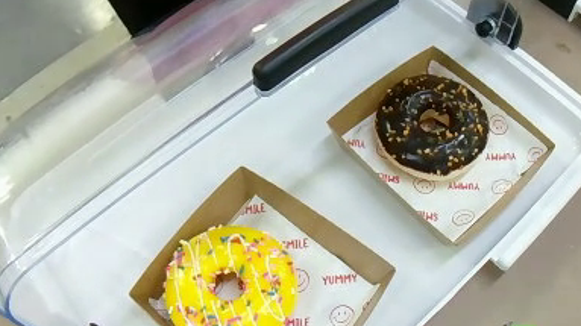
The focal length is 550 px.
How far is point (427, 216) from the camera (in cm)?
42.6
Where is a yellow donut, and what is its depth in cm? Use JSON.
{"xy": [220, 325], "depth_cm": 35.3}
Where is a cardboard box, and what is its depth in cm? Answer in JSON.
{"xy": [243, 184], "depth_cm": 41.2}
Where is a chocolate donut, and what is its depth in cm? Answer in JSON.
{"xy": [430, 120], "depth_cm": 43.7}
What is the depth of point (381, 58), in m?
0.501
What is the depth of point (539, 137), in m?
0.451
